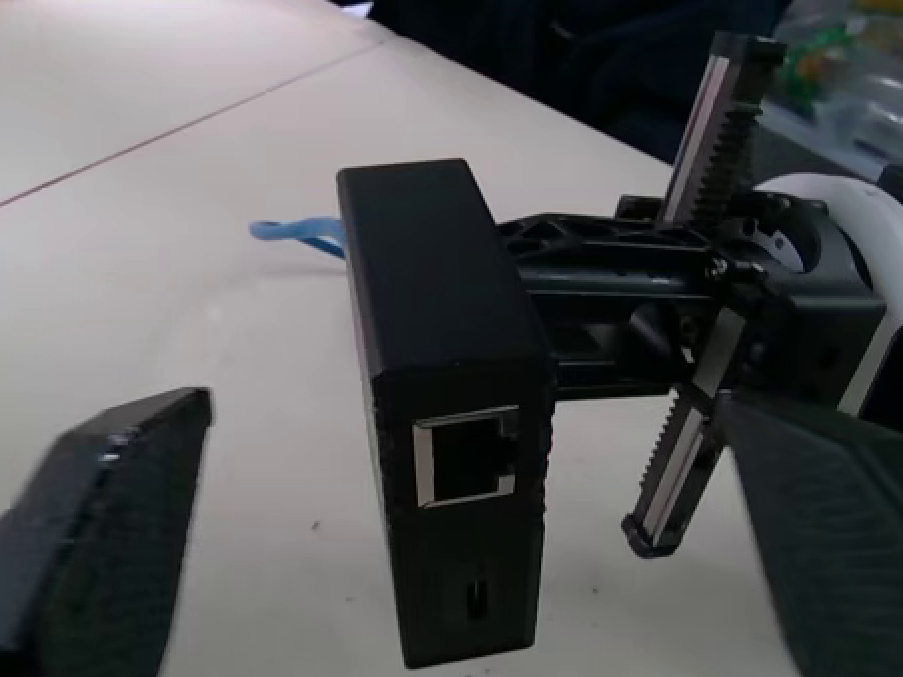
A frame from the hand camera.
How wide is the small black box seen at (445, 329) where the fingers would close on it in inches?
0.9in
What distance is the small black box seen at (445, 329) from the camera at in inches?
4.1in
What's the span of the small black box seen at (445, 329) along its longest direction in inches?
3.3in
